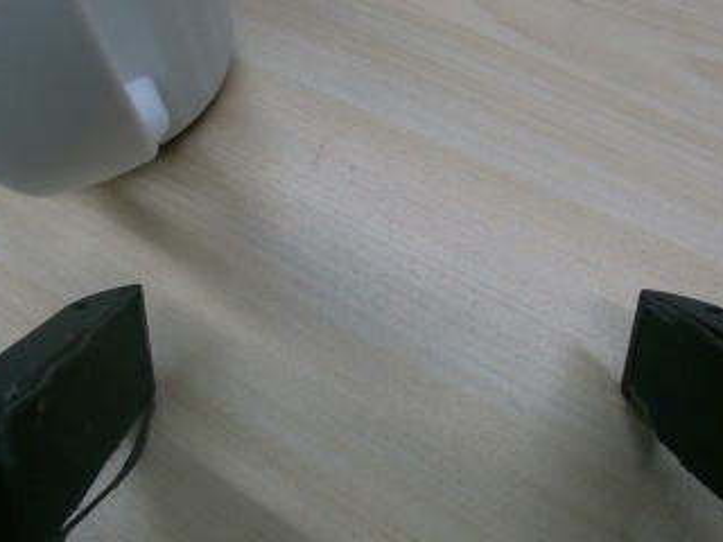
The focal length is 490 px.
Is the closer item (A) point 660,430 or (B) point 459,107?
(A) point 660,430

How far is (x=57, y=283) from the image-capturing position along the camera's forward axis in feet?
0.34

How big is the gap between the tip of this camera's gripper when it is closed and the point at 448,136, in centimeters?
4.8

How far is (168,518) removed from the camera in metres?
0.09

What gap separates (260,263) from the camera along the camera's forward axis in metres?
0.11

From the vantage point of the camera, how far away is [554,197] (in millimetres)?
121

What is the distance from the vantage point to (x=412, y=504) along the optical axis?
0.09 m

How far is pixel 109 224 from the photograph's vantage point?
0.11 meters

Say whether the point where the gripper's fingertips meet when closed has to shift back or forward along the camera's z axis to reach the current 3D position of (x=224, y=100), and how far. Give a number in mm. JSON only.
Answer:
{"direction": "forward", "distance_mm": 18}

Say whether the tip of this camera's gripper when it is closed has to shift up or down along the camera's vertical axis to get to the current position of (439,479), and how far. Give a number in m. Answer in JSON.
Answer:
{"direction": "down", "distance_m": 0.032}

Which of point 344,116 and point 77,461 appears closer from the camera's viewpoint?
point 77,461

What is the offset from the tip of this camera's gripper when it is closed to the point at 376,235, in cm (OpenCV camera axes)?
(-0.1, -1.5, 0.1)

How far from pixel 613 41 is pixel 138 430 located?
0.16m

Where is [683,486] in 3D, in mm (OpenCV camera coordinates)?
(60, 40, 93)

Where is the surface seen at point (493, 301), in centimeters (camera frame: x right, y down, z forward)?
(2.8, 0.7, 10.7)

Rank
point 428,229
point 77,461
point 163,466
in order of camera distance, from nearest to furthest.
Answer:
point 77,461
point 163,466
point 428,229

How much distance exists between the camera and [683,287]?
0.11 m

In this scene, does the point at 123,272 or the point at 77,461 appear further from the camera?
the point at 123,272

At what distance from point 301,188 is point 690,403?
8.7 centimetres

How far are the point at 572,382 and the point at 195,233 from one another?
8.7 centimetres

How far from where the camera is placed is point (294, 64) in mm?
138

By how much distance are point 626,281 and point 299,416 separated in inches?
3.05

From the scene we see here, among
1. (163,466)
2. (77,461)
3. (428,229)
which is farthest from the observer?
(428,229)

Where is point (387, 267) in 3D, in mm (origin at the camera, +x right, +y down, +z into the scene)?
(6, -1, 110)

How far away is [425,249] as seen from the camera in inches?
4.43

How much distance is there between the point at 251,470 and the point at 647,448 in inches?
2.95

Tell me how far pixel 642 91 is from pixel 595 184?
3.8cm
